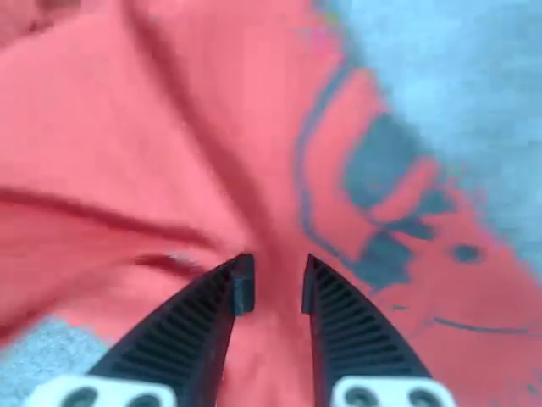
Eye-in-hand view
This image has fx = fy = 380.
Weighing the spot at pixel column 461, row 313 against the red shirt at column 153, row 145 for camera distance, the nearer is the red shirt at column 153, row 145.
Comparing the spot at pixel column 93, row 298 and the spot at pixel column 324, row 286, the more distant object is the spot at pixel column 93, row 298.
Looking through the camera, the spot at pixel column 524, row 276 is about 14.9cm away.
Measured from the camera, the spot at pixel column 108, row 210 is 12.9cm away.
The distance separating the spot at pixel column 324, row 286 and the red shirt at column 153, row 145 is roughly 7.0cm.
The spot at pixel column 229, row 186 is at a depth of 13.0cm.
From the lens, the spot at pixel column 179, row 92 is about 11.9cm away.
